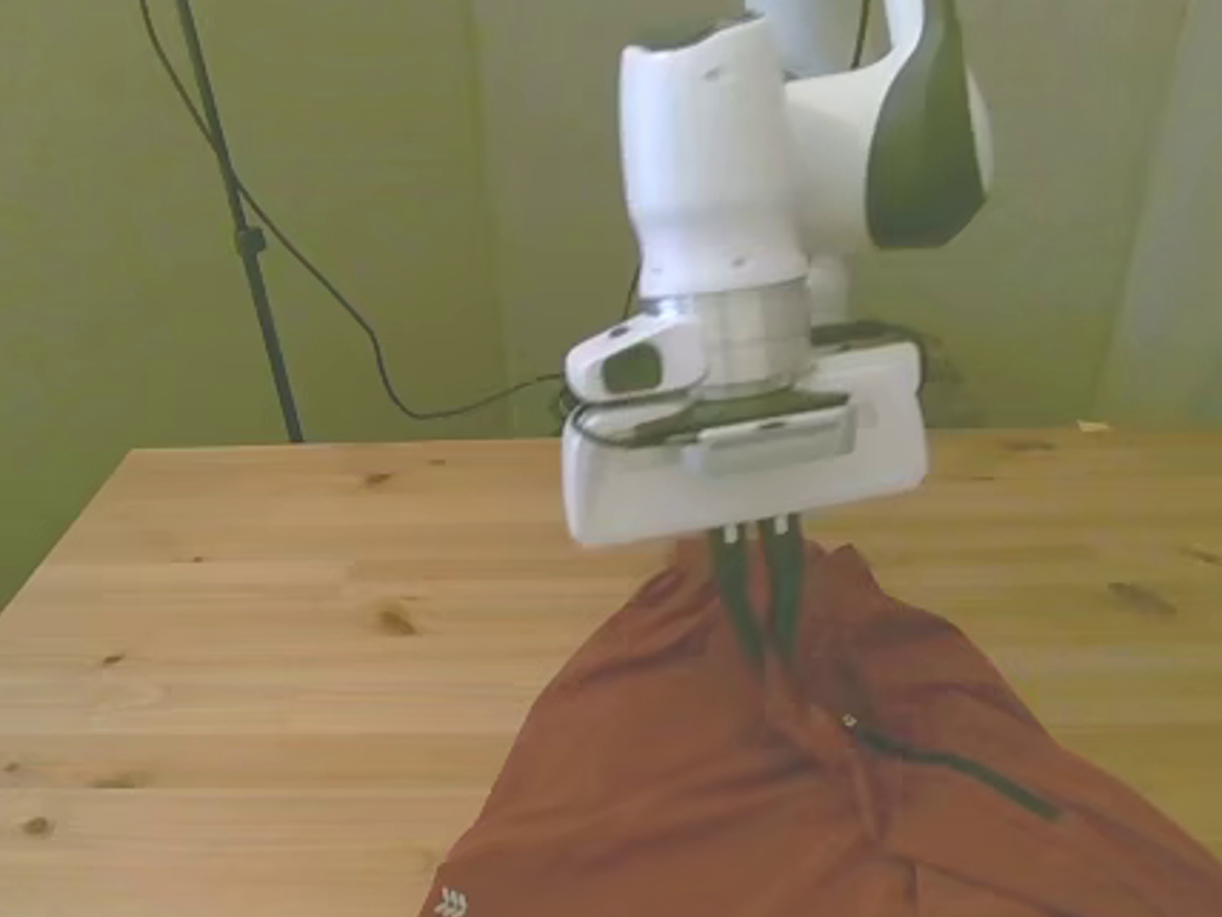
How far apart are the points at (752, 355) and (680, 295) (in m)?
0.05
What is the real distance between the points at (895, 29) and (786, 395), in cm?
21.5
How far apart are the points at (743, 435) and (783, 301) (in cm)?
7.7
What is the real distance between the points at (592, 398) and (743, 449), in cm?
8.9
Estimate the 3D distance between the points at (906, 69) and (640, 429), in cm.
23.2
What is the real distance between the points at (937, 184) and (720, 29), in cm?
13.8
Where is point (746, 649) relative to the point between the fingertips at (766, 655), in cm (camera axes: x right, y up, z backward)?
-1.3, 0.5, 1.5
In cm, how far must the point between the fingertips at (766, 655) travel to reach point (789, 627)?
2.6
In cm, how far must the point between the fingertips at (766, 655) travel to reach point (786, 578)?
5.2
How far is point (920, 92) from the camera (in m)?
0.56
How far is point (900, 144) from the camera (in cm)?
56.6
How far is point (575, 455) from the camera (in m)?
0.57
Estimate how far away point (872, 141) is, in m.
0.57
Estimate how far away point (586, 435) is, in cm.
57.1
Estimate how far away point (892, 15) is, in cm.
61.3
